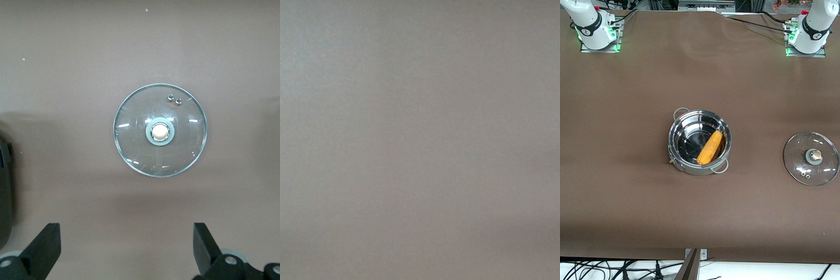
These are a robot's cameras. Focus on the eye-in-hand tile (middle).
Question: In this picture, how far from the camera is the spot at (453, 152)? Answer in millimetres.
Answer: Around 479 millimeters.

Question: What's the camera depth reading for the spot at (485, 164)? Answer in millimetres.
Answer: 477 millimeters, roughly.

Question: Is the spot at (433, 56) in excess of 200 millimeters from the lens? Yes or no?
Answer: yes

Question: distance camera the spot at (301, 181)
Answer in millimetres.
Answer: Maybe 494 millimeters.

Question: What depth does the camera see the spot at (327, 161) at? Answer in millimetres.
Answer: Around 490 millimeters.

